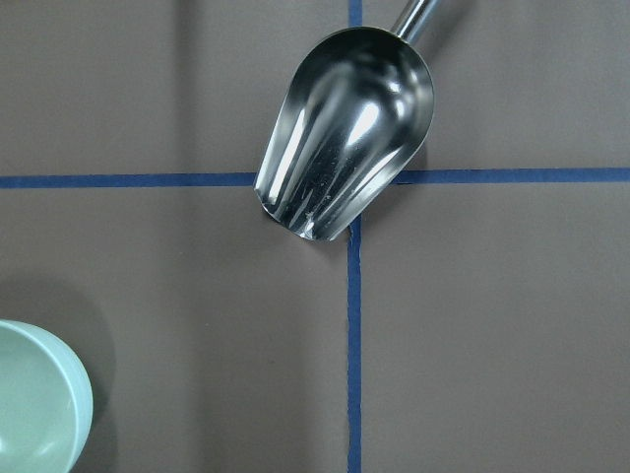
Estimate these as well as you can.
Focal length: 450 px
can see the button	N
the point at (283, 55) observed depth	34 cm
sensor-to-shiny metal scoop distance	32 cm
